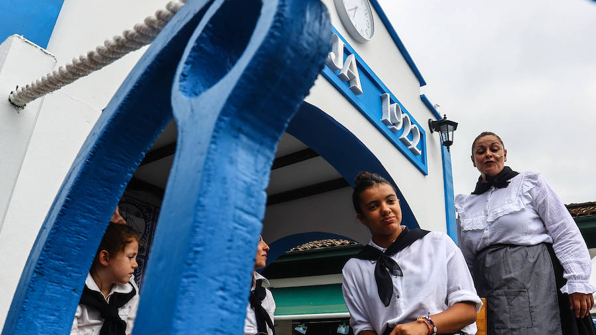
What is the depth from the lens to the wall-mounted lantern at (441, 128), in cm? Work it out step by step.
Opposite edges: (428, 120), (453, 136)
Actual span across the view ≈ 29.7 cm
Span in pixels = √((453 − 428)² + (136 − 120)²) = 30 px
Focal length ≈ 440 px
Depth = focal length × actual span ÷ span in pixels = 440 × 29.7 ÷ 30 = 435.6 cm
